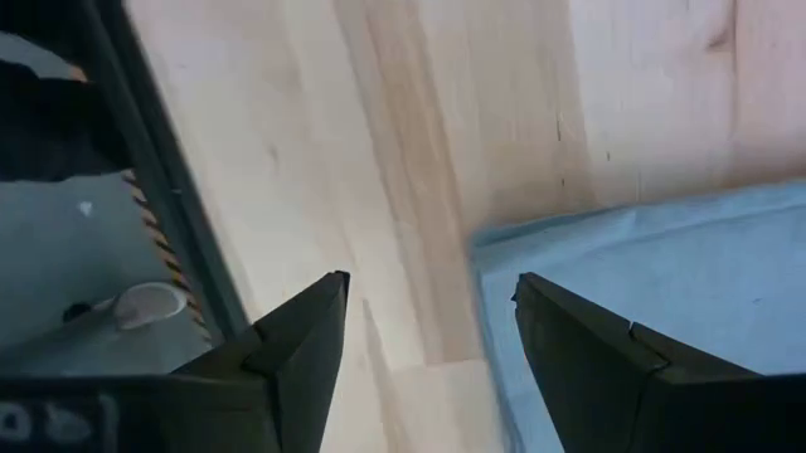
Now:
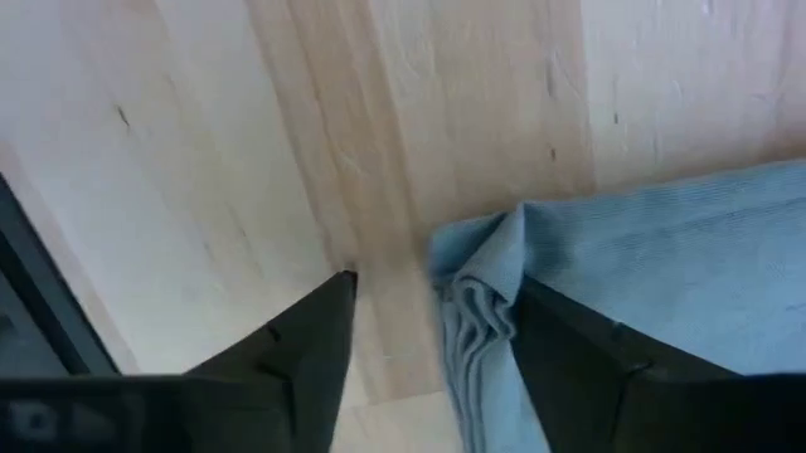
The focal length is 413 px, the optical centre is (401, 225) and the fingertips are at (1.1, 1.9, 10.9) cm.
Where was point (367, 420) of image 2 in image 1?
[422, 381]
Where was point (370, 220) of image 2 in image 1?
[432, 226]
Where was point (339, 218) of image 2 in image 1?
[410, 223]
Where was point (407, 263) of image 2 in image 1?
[459, 252]
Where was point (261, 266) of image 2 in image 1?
[354, 253]
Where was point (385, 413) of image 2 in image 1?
[438, 375]
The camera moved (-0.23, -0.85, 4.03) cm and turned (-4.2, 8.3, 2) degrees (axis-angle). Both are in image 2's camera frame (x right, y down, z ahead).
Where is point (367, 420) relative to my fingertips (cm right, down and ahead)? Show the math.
Match in image 1: (422, 381)
Lens distortion: small
Without the rotation = (422, 381) rotated by (4.2, -8.3, -2) degrees = (367, 348)
Parallax in y = 348 − 420 = -72 px
Pixels from centre = 348 − 225 = 123 px
Depth = (focal length × move down − pixels from centre × move ahead) / parallax = (413 × (-0.85) − 123 × 4.03) / (-72) = (-351.05 − 495.69) / (-72) = -846.74 / (-72) = 11.8 cm
Right of the camera = (x − centre x) × depth / focal length = (367 − 401) × 11.8 / 413 = -1.0 cm
Down from the camera = (y − centre y) × depth / focal length = (420 − 225) × 11.8 / 413 = 5.6 cm
Offset = (right, down, depth) − fingertips = (-1.0, 5.6, 11.8) − (1.1, 1.9, 10.9) = (-2.1, 3.7, 0.9) cm
Between the fingers? no
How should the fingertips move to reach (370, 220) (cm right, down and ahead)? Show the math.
Match in image 1: (432, 226)
Lens distortion: small
Without the rotation = (432, 226) rotated by (4.2, -8.3, -2) degrees = (372, 196)
Parallax in y = 196 − 220 = -24 px
Pixels from centre = 196 − 225 = -29 px
Depth = (focal length × move down − pixels from centre × move ahead) / parallax = (413 × (-0.85) − (-29) × 4.03) / (-24) = (-351.05 − (-116.87)) / (-24) = -234.18 / (-24) = 9.8 cm
Right of the camera = (x − centre x) × depth / focal length = (370 − 401) × 9.8 / 413 = -0.7 cm
Down from the camera = (y − centre y) × depth / focal length = (220 − 225) × 9.8 / 413 = -0.1 cm
Offset = (right, down, depth) − fingertips = (-0.7, -0.1, 9.8) − (1.1, 1.9, 10.9) = (-1.8, -2.0, -1.1) cm
Between the fingers? no
